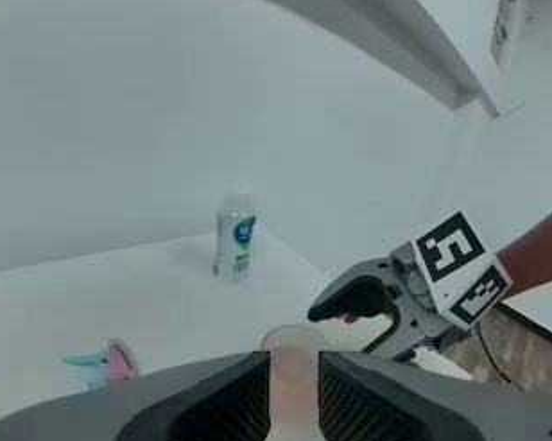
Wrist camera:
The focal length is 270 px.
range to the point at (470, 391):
6.2 centimetres.
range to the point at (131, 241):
57.6 centimetres.
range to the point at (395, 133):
106.4 centimetres.
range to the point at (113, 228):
54.1 centimetres.
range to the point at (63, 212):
46.4 centimetres.
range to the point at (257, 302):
46.7 centimetres.
